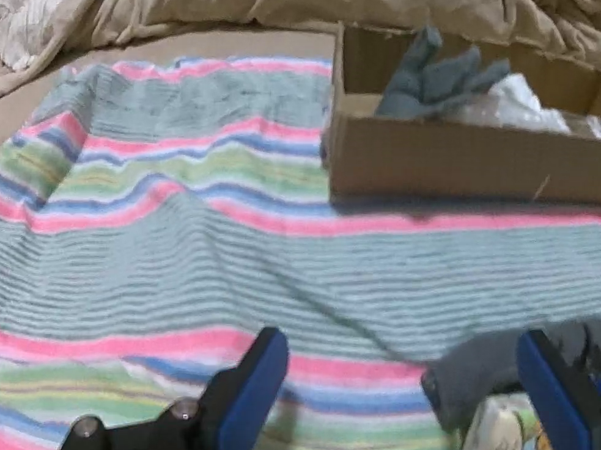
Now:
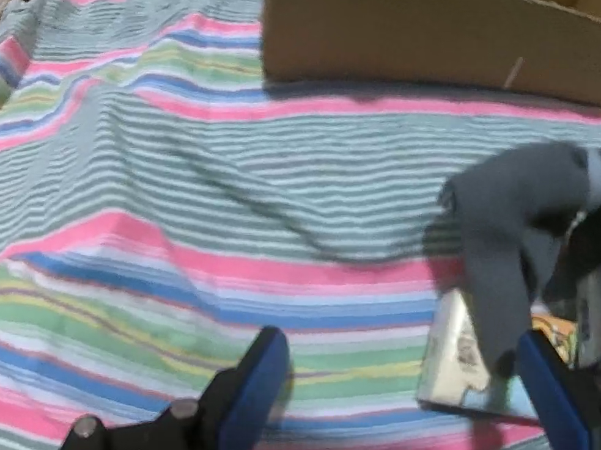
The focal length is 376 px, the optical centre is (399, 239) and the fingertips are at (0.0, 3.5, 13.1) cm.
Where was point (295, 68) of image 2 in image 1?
[357, 186]
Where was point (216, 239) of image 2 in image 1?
[307, 345]
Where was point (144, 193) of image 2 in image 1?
[247, 309]
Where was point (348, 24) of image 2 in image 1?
[407, 158]
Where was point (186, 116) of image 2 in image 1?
[266, 230]
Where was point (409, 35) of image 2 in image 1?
[457, 165]
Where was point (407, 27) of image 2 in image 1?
[456, 160]
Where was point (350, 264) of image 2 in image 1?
[413, 364]
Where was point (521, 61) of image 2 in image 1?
[549, 178]
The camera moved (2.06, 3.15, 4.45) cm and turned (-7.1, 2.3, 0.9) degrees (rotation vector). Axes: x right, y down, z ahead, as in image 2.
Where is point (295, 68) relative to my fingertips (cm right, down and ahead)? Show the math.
In image 1: (357, 186)
Lens distortion: too large to triangulate
Depth by eye ≈ 17.9 cm
Right of the camera ≈ -5.5 cm
Down from the camera ≈ -9.1 cm
From the fingertips = (right, down, depth) − fingertips = (-5.5, -9.1, 17.9) − (0.0, 3.5, 13.1) = (-5.5, -12.6, 4.8) cm
Between the fingers? no
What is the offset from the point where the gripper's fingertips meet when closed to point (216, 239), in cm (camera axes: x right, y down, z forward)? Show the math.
In image 1: (307, 345)
Lens distortion: too large to triangulate
Depth by eye ≈ 13.9 cm
Right of the camera ≈ -7.4 cm
Down from the camera ≈ 0.0 cm
From the fingertips = (right, down, depth) − fingertips = (-7.4, 0.0, 13.9) − (0.0, 3.5, 13.1) = (-7.4, -3.5, 0.8) cm
Between the fingers? no
